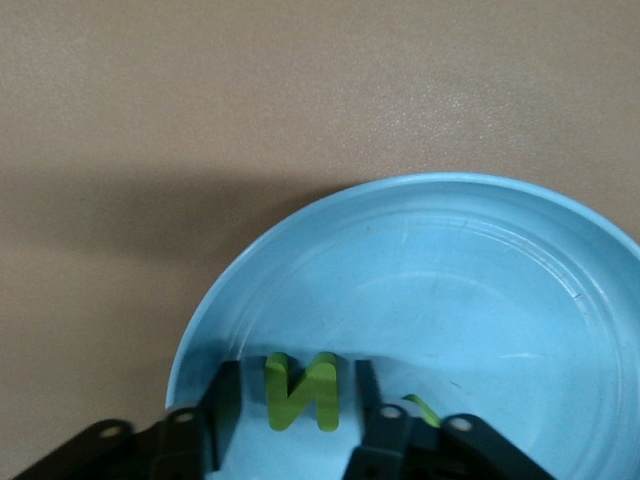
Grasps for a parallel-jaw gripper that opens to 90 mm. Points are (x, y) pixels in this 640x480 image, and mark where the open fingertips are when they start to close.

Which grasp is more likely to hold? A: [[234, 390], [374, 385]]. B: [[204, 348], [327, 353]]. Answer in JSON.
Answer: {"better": "A", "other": "finger_hits_object"}

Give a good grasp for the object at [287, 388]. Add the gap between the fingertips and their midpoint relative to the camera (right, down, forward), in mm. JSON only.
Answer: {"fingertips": [[244, 387], [364, 388]], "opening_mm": 50, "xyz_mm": [-8, 61, 161]}

